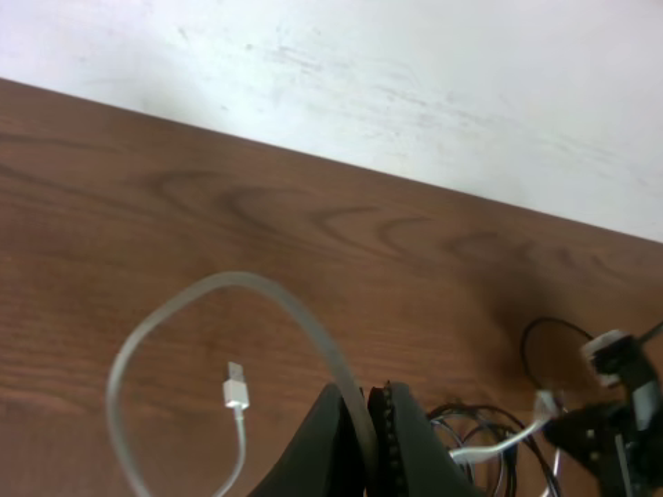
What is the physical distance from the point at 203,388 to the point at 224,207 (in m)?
0.21

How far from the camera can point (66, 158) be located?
52.1 cm

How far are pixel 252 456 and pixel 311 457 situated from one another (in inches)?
16.43

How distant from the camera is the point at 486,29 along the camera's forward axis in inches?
18.01

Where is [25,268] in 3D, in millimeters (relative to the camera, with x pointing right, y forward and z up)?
(-293, 454, -19)

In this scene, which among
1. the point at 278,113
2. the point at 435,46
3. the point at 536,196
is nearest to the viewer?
the point at 435,46

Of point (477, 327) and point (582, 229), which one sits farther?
point (582, 229)

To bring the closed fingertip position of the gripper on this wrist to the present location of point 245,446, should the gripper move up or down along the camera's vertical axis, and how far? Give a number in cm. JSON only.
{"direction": "down", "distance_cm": 15.7}

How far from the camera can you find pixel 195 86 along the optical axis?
0.54 meters

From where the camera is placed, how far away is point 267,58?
0.50 metres

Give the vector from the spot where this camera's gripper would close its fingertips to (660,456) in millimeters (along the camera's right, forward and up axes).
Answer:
(252, 234, -130)

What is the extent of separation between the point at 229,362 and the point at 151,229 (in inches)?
6.77

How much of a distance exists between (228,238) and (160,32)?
228mm

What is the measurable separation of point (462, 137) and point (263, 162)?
0.885ft

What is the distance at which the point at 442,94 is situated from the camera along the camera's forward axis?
0.54 meters

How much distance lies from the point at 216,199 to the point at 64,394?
255mm

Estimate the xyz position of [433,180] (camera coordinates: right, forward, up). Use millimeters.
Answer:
(157, 681, 105)

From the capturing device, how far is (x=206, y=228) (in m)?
0.53

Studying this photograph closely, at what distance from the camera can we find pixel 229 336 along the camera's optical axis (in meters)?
0.48

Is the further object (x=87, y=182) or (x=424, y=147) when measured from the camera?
(x=424, y=147)

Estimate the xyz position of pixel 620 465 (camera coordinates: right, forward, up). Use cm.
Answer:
(23.2, 33.9, -17.5)

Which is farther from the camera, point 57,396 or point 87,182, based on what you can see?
point 87,182

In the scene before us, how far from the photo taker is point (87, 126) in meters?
0.55

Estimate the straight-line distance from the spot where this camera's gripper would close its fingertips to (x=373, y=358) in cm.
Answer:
44.2

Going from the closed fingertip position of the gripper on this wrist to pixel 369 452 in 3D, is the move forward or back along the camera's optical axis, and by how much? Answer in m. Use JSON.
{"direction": "back", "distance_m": 0.019}

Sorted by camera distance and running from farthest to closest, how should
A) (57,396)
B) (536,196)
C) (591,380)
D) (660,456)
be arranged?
(536,196) > (591,380) > (57,396) > (660,456)

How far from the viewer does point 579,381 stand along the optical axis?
60.5 cm
